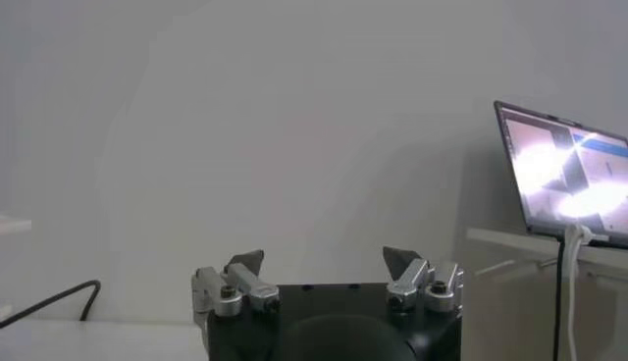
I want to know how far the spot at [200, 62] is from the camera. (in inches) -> ~21.4 inches
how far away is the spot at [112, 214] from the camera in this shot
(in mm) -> ~520 millimeters
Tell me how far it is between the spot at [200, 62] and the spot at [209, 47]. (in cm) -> ~2.9 centimeters
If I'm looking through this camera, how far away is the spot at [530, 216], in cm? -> ~54.0 centimeters
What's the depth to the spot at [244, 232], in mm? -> ~570 millimeters
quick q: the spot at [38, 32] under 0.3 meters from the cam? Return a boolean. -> false
